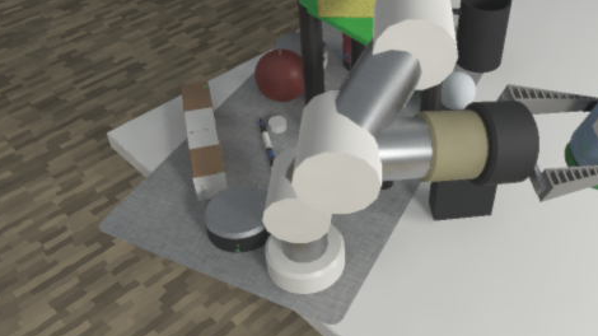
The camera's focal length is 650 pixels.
1. Length of the straight line joining the can @ column 237, row 219 and the spot at pixel column 471, row 166?
a. 69 cm
b. 34 cm
c. 8 cm
d. 16 cm
b.
2. Distance of the can @ column 237, row 219 from the lens?
a. 78 cm
b. 119 cm
c. 52 cm
d. 34 cm
a.
3. Distance of the box @ column 202, row 140 from the lens?
a. 137 cm
b. 88 cm
b.
4. Work out how far the mug @ column 481, row 28 is from the camera's viewpoint.
a. 56 cm
b. 97 cm
b.
5. How much distance separates the camera from the spot at pixel column 481, row 204?
a. 40 cm
b. 79 cm
b.
